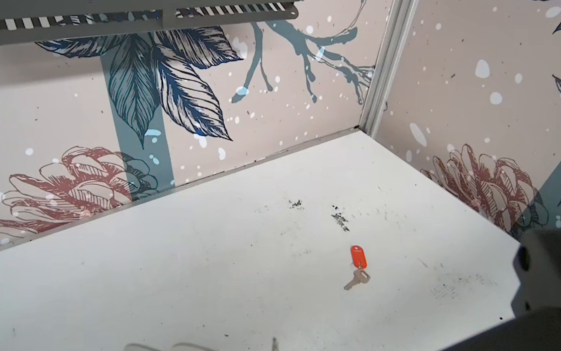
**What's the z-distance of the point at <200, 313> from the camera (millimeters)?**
471mm

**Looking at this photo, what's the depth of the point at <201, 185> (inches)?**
26.9in

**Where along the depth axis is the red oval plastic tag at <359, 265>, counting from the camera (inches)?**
22.7in

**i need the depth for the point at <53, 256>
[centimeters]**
51.2cm

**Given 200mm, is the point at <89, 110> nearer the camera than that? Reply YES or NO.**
NO

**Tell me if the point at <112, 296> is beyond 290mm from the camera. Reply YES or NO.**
YES

